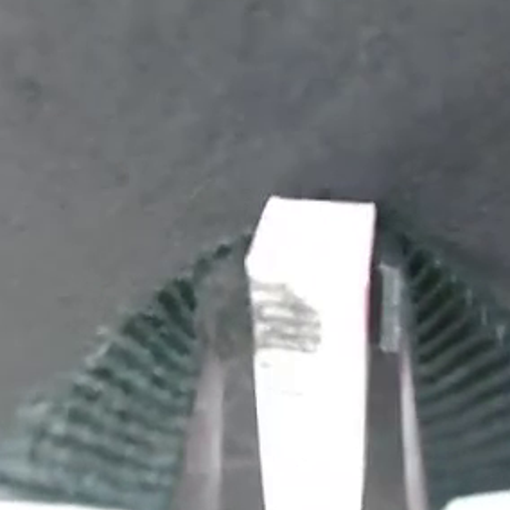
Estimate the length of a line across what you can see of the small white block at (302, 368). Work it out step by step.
Actual size ≈ 1.8 cm
Opposite edges: (254, 366), (367, 371)
Apparent size = √((367 − 254)² + (371 − 366)²) = 113 px
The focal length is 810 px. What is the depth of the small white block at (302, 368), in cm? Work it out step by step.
Depth = focal length × actual size ÷ apparent size = 810 × 1.8 ÷ 113 = 12.9 cm
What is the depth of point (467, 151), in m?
0.111
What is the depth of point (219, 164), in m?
0.121
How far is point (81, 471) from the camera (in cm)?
8.4
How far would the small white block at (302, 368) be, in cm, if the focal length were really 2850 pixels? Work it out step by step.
Depth = focal length × actual size ÷ apparent size = 2850 × 1.8 ÷ 113 = 45.4 cm
